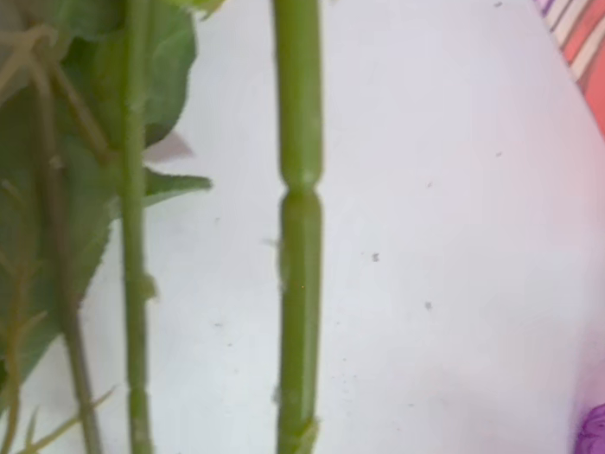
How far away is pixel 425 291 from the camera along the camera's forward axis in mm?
289

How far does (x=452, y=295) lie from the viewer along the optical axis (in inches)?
12.09

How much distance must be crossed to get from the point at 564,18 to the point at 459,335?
0.273 metres

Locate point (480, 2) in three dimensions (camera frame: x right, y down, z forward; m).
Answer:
(0.101, -0.118, 0.342)

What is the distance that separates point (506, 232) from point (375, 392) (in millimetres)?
153

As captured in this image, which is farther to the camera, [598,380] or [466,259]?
[598,380]

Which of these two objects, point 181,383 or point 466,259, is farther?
point 466,259

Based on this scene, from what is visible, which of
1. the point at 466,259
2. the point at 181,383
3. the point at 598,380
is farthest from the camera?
the point at 598,380

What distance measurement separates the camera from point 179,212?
18.1 centimetres

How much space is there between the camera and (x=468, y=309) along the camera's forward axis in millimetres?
321

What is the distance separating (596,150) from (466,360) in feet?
0.850

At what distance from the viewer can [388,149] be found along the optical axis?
0.885ft

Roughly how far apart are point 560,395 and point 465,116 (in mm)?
216

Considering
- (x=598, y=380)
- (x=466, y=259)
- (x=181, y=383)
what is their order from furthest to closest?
(x=598, y=380), (x=466, y=259), (x=181, y=383)

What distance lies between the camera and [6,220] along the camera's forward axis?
0.115m

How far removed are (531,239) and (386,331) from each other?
17.3 cm

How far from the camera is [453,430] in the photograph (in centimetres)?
30.5

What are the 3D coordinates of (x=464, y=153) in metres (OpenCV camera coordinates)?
(0.088, -0.036, 0.322)

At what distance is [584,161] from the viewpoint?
464mm

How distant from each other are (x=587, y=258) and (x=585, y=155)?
0.075 metres

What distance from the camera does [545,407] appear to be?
397mm

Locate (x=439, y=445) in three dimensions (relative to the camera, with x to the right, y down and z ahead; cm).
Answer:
(7.0, 10.5, 29.3)
